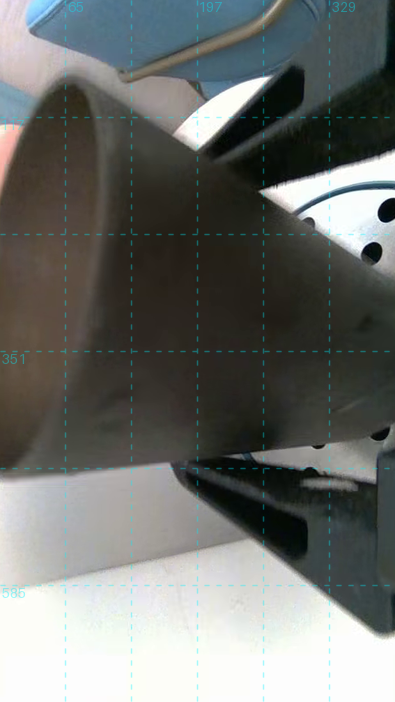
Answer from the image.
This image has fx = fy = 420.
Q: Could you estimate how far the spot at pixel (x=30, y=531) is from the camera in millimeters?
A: 112 mm.
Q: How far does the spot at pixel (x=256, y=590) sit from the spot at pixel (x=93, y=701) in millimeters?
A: 61 mm.
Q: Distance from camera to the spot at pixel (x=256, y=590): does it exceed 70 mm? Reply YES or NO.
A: YES.
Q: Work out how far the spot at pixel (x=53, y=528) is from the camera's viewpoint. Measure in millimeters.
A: 116 mm.
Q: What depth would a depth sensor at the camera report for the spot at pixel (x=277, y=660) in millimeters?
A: 130 mm.
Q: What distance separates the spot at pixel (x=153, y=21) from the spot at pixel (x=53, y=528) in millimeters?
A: 737 mm.
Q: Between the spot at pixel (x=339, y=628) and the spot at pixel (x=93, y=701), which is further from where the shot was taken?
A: The spot at pixel (x=339, y=628).
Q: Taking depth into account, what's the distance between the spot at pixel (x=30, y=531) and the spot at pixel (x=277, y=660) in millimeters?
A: 90 mm.
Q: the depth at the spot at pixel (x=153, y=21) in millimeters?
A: 624 mm.
